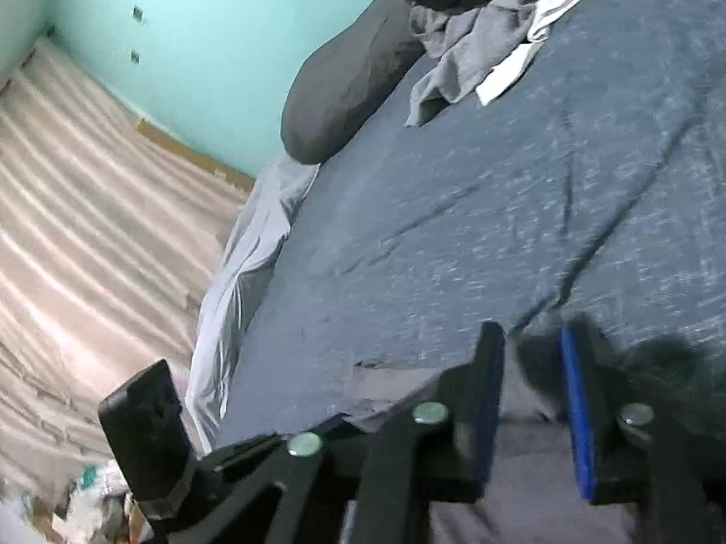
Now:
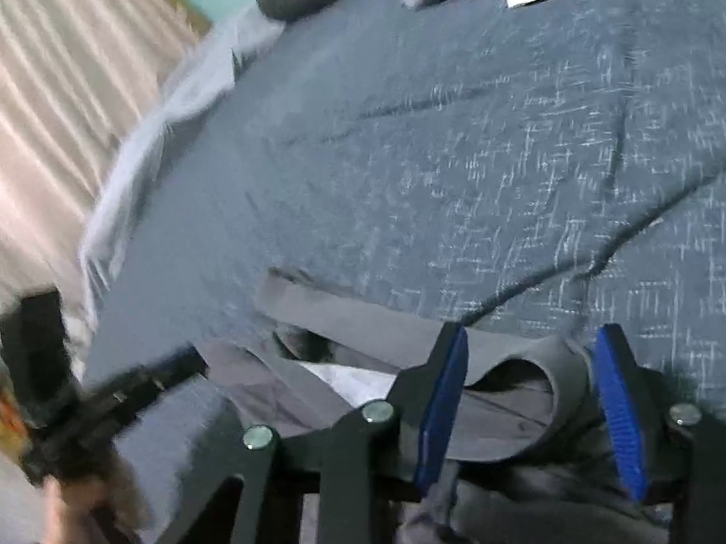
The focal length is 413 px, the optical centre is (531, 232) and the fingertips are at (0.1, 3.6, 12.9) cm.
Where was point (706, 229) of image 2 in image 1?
[634, 242]
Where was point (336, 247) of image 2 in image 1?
[399, 339]
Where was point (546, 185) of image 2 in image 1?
[525, 248]
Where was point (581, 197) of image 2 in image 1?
[547, 249]
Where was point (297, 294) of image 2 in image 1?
[378, 376]
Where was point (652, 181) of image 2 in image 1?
[592, 220]
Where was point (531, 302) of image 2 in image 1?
[526, 335]
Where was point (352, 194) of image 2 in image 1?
[402, 296]
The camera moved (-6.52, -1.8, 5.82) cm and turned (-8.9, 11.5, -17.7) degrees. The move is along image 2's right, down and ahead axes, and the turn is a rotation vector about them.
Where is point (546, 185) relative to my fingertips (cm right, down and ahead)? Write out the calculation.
Match in image 1: (525, 248)
Lens distortion: small
Without the rotation = (525, 248) rotated by (8.9, -11.5, 17.7) degrees = (447, 168)
Parallax in x = 447 − 546 = -99 px
Pixels from centre = 447 − 531 = -84 px
Depth = (focal length × move right − pixels from centre × move ahead) / parallax = (413 × (-6.52) − (-84) × 5.82) / (-99) = (-2692.76 − (-488.88)) / (-99) = -2203.88 / (-99) = 22.3 cm
Right of the camera = (x − centre x) × depth / focal length = (546 − 531) × 22.3 / 413 = 0.8 cm
Down from the camera = (y − centre y) × depth / focal length = (185 − 232) × 22.3 / 413 = -2.5 cm
From the fingertips = (right, down, depth) − fingertips = (0.8, -2.5, 22.3) − (0.1, 3.6, 12.9) = (0.7, -6.1, 9.4) cm
Between the fingers? no
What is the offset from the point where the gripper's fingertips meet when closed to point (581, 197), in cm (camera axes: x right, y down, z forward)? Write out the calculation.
Match in image 1: (547, 249)
Lens distortion: small
Without the rotation = (547, 249) rotated by (8.9, -11.5, 17.7) degrees = (468, 176)
Parallax in x = 468 − 581 = -113 px
Pixels from centre = 468 − 531 = -63 px
Depth = (focal length × move right − pixels from centre × move ahead) / parallax = (413 × (-6.52) − (-63) × 5.82) / (-113) = (-2692.76 − (-366.66)) / (-113) = -2326.1 / (-113) = 20.6 cm
Right of the camera = (x − centre x) × depth / focal length = (581 − 531) × 20.6 / 413 = 2.5 cm
Down from the camera = (y − centre y) × depth / focal length = (197 − 232) × 20.6 / 413 = -1.7 cm
From the fingertips = (right, down, depth) − fingertips = (2.5, -1.7, 20.6) − (0.1, 3.6, 12.9) = (2.4, -5.3, 7.7) cm
Between the fingers? no
